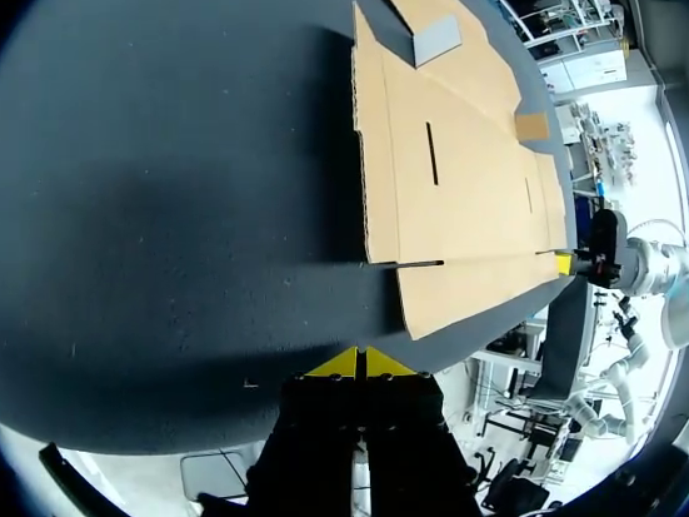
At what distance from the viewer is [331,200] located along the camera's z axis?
11.4cm

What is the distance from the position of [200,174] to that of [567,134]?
13.720 feet

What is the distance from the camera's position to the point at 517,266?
8.38 inches

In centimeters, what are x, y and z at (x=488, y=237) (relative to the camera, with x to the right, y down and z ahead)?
(11.3, -1.7, 18.6)

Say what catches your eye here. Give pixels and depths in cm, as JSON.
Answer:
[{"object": "flat box", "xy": [459, 172], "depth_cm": 16.5}]

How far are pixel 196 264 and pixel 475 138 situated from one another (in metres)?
0.214

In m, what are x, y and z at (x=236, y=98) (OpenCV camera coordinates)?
(-0.046, -0.066, 0.088)

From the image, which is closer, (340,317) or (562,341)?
(340,317)

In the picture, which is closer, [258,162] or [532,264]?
[258,162]

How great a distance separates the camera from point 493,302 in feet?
0.584

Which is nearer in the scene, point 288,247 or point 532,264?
point 288,247

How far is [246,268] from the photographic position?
0.094 m

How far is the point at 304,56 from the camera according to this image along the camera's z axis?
103mm

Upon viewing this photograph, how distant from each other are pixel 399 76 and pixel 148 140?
14.3 centimetres

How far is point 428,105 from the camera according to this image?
149mm

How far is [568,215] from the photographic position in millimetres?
437

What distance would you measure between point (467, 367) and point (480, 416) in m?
0.520

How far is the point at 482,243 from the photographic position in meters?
0.179
